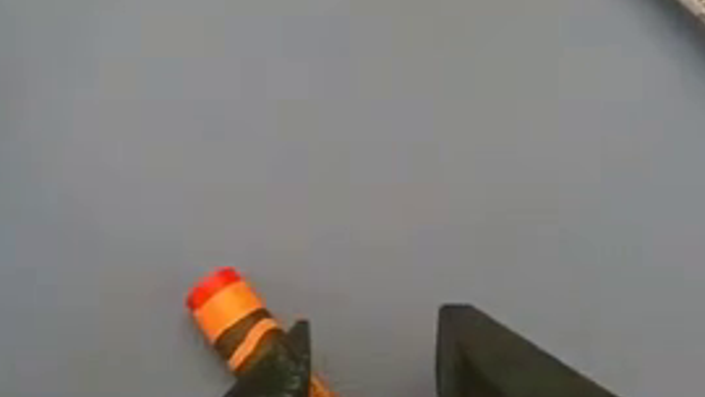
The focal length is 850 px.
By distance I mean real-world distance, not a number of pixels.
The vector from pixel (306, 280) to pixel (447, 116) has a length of 31 mm.
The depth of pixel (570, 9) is 130 mm.
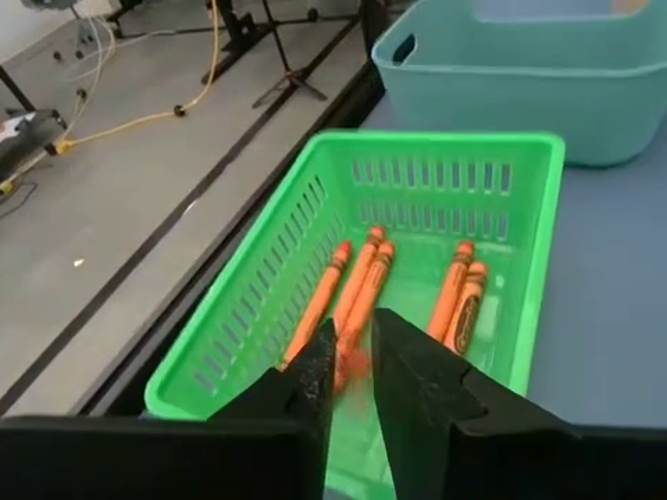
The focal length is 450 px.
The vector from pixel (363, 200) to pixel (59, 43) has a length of 4289 mm.
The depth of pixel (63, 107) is 2776 mm.
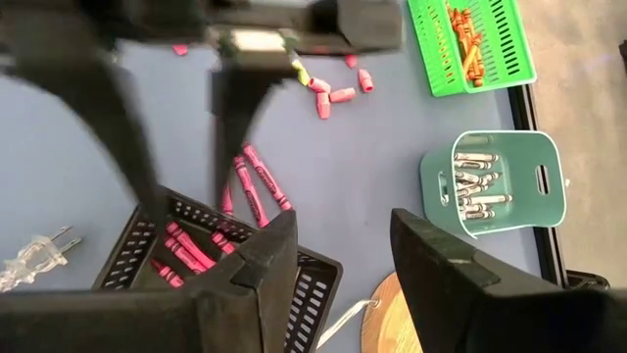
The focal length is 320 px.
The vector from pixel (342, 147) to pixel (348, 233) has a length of 86 mm.
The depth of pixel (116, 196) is 246 mm.
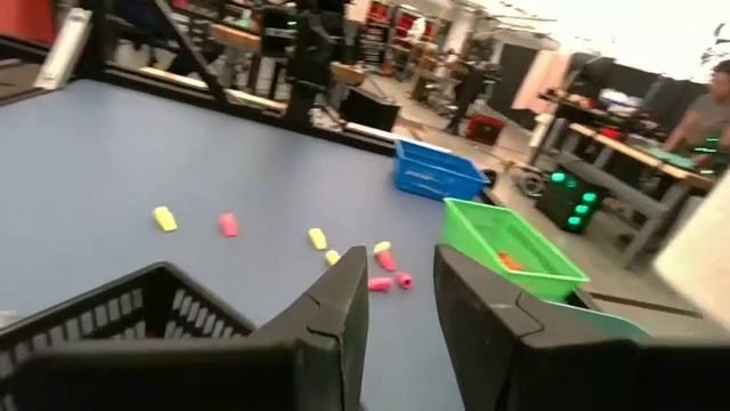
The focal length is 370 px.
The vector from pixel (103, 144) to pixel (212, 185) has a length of 146 mm.
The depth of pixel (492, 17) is 3830 mm.
